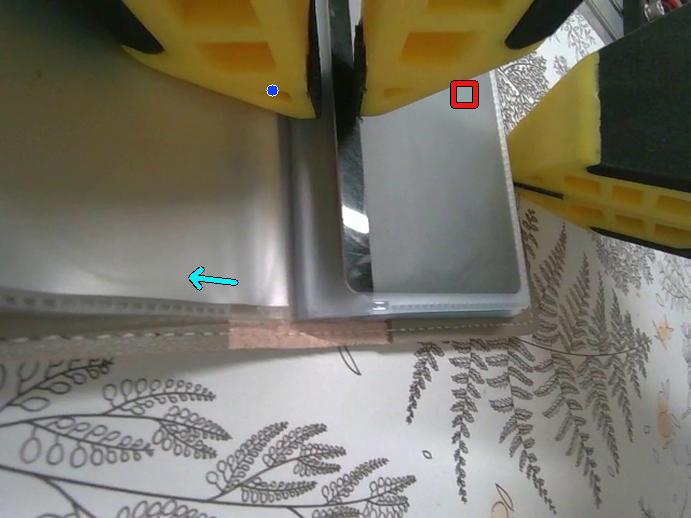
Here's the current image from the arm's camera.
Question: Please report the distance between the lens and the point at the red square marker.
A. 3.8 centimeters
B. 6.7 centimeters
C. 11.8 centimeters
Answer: C.

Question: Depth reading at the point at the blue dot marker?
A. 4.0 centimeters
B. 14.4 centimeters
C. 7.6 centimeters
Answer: C.

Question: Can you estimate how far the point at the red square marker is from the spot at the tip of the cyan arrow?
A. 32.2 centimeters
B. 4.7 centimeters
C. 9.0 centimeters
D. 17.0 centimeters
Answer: C.

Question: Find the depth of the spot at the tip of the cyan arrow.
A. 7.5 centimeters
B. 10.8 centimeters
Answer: A.

